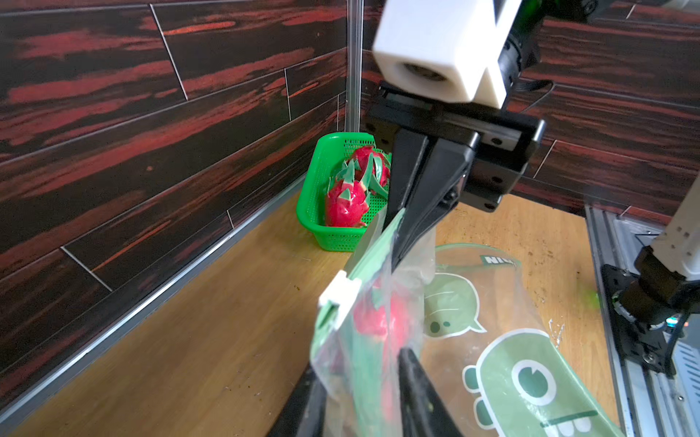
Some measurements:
What is the distance between the camera and the spot at x=140, y=179?
It's 36.8 cm away.

Calculate the distance from the spot at x=405, y=165 to the spot at x=408, y=162.
roughly 0.2 cm

Distance between the spot at x=245, y=333 and the spot at x=537, y=185 please
The distance is about 78.8 cm.

Estimate, in the real 3D scene, the distance from the spot at x=143, y=125 to the spot at x=140, y=179.
Approximately 7.5 cm.

